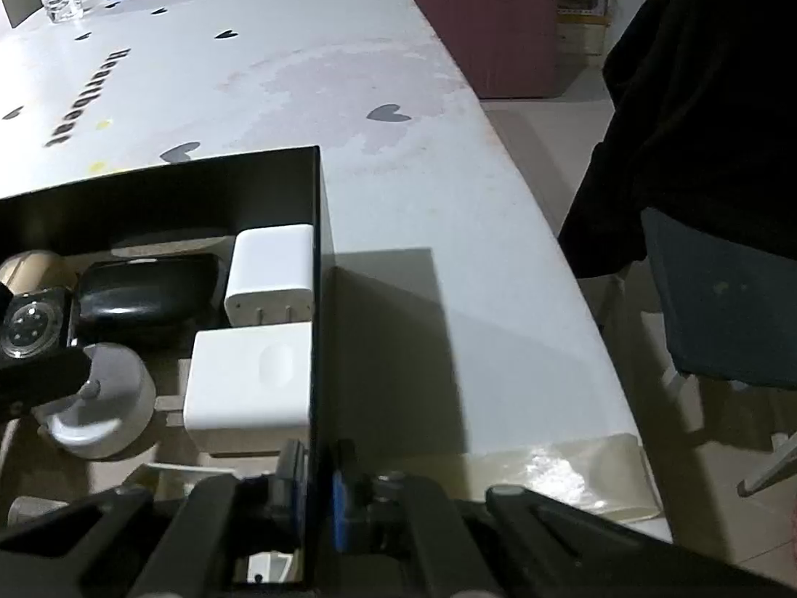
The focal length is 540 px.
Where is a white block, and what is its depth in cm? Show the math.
Position in the image: (247, 395)
Edges: (247, 328), (247, 452)
Size in pixels = 452 - 328 = 124 px
Real size ~ 4.7 cm
Depth = focal length * real size / size in pixels = 540 * 4.7 / 124 = 20.5 cm
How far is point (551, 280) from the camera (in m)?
0.247
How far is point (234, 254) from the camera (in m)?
0.243
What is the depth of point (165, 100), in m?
0.432
